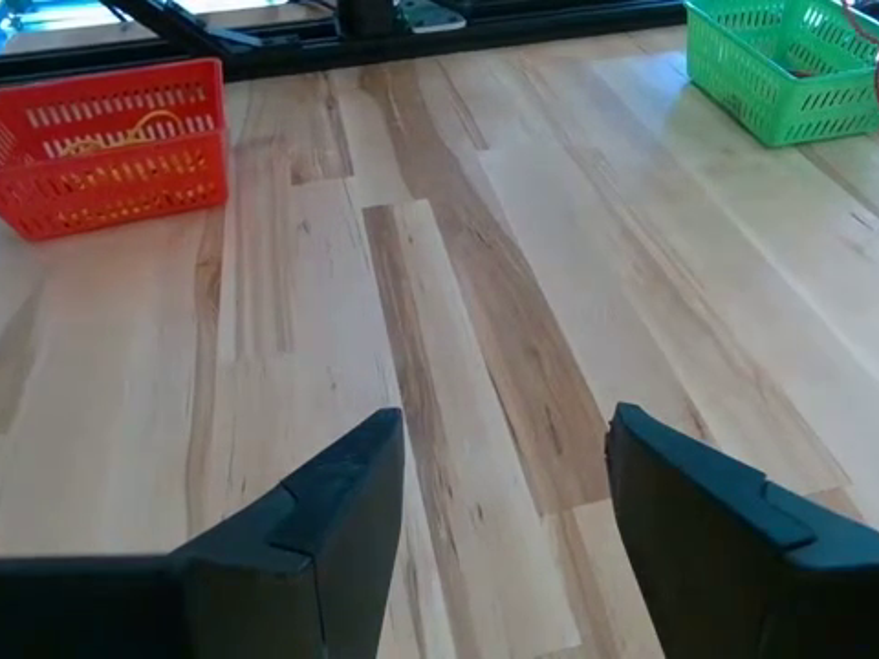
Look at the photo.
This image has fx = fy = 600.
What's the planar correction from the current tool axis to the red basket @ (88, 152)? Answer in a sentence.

It's 8.7 inches to the left and 1.3 inches up in the gripper's frame.

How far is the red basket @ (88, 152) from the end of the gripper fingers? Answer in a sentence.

Right now, the red basket @ (88, 152) is 13.3 inches from the gripper tips.

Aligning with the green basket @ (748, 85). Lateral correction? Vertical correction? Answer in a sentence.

Aligning the claw with the green basket @ (748, 85) in the tool frame takes 7.8 inches to the right and 2.8 inches up.

